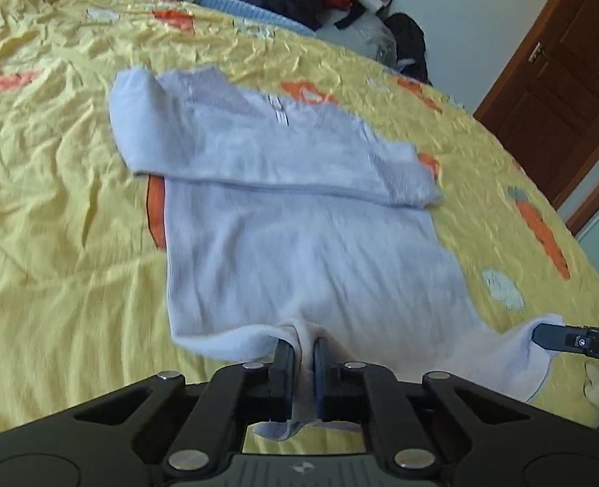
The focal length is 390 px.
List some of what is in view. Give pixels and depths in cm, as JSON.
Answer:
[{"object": "yellow bedspread", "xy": [23, 195], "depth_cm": 23.4}, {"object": "brown wooden door", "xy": [589, 66], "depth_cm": 165.8}]

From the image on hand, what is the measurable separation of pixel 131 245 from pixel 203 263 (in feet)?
0.17

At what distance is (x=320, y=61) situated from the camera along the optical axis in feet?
2.42

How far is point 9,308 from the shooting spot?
180 mm

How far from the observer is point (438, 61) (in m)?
2.04

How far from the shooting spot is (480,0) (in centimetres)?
174.0

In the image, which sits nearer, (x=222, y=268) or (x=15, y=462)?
(x=15, y=462)

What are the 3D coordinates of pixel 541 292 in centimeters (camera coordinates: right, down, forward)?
(33.3, 6.6, 45.4)

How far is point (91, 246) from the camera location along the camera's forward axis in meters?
0.24

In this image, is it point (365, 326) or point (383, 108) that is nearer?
point (365, 326)

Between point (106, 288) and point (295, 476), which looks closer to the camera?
point (295, 476)

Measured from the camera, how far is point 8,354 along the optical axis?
164 millimetres

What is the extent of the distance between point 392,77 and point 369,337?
2.600 feet

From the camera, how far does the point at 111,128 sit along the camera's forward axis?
1.063 feet

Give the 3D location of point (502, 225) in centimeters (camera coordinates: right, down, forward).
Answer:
(31.5, -3.0, 54.1)

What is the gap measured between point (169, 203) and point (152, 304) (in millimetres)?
93

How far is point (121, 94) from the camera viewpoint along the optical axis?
1.065ft

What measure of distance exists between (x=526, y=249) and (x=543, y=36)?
6.607 feet
